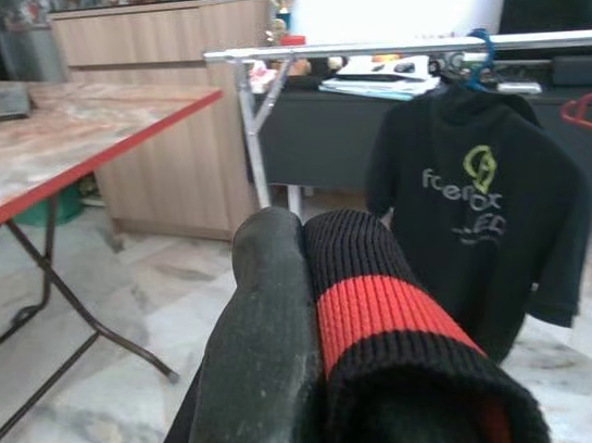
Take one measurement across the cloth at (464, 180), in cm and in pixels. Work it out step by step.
Real size ≈ 42.2 cm
Edge pixels: (403, 104), (573, 316)
Size in pixels = √((573 − 403)² + (316 − 104)²) = 272 px
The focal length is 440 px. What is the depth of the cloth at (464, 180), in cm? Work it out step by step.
Depth = focal length × real size ÷ size in pixels = 440 × 42.2 ÷ 272 = 68.3 cm
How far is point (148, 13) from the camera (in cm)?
126.9
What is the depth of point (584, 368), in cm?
109.5
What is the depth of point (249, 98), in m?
0.742
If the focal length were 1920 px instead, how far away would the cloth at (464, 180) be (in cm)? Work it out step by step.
Depth = focal length × real size ÷ size in pixels = 1920 × 42.2 ÷ 272 = 297.9 cm
